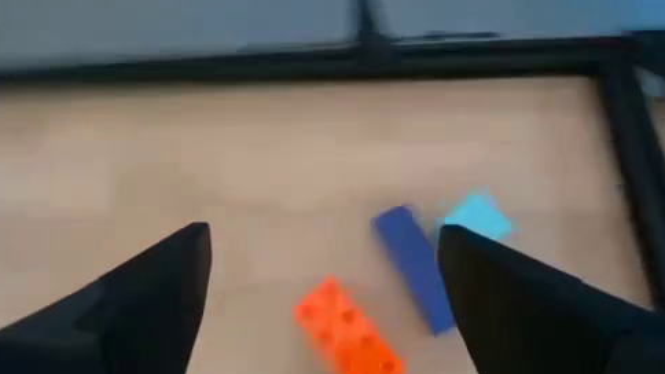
d(the orange brick near [352, 338], the light teal brick near [477, 215]) (mm): 103
camera range to the dark blue brick near [415, 267] (mm): 265
the light teal brick near [477, 215] depth value (mm): 275
camera-to-orange brick near [352, 338] distance (mm): 249
